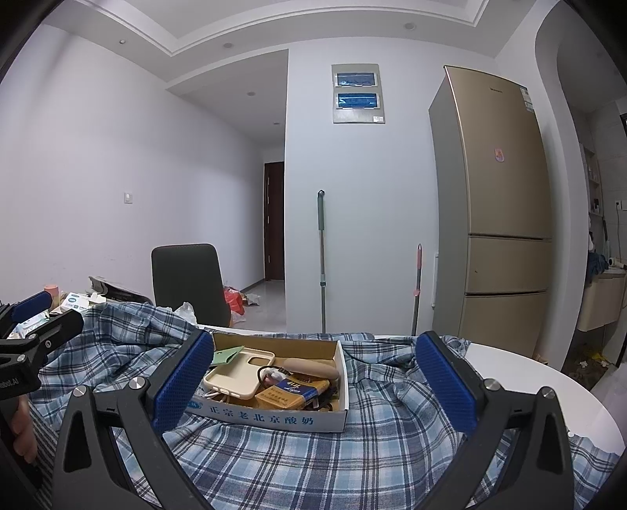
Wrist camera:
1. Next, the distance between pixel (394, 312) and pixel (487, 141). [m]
1.10 m.
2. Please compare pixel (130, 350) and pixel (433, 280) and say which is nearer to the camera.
Pixel (130, 350).
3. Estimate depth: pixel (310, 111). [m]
1.36 m.
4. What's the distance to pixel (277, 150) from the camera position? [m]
4.11 m.
